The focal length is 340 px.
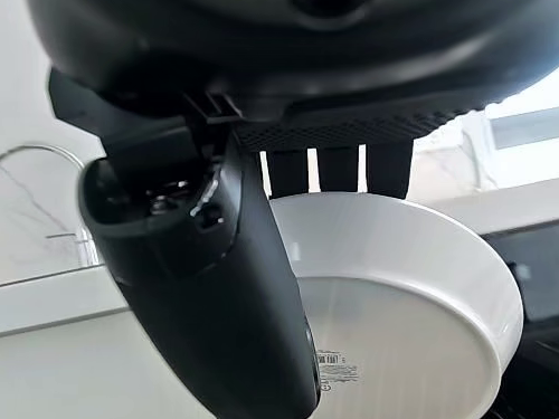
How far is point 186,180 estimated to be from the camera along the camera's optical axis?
6.2cm

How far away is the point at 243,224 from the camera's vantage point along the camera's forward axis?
0.062 m

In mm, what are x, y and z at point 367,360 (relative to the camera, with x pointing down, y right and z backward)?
(66, 38, -142)

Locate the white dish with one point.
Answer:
(405, 339)

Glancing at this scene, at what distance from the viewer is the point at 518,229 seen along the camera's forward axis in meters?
0.305

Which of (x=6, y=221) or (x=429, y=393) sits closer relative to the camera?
(x=429, y=393)

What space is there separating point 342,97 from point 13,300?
1.129 feet

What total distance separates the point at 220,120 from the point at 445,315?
10.8cm

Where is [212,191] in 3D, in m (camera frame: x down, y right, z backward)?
(-0.003, -0.011, -0.057)

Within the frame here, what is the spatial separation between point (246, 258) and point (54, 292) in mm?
299

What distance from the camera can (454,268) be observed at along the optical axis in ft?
0.409

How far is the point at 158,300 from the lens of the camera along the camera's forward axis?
6.2 centimetres

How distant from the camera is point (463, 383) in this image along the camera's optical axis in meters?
0.139

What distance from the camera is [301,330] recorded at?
8.0 centimetres

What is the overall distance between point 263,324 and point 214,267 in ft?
0.059

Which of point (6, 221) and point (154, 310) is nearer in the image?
point (154, 310)

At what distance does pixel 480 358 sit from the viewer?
12.9 cm

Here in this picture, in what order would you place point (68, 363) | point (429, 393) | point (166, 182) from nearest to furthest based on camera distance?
point (166, 182)
point (429, 393)
point (68, 363)
